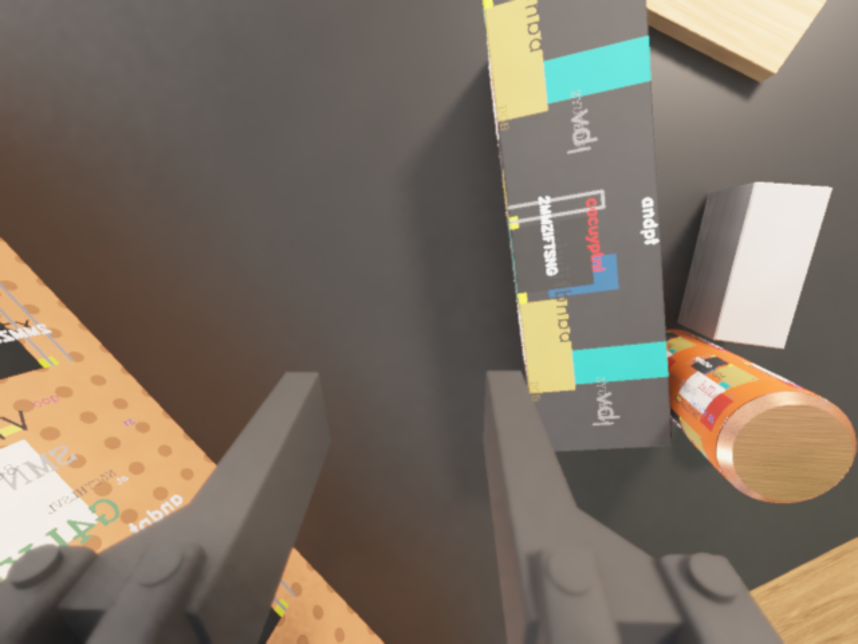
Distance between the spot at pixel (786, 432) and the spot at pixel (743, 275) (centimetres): 10
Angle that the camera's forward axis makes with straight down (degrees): 15
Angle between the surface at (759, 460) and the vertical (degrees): 90
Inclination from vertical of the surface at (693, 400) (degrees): 0
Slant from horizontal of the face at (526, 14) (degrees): 0
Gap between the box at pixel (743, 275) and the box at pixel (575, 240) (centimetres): 4
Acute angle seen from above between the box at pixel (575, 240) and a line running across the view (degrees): 81
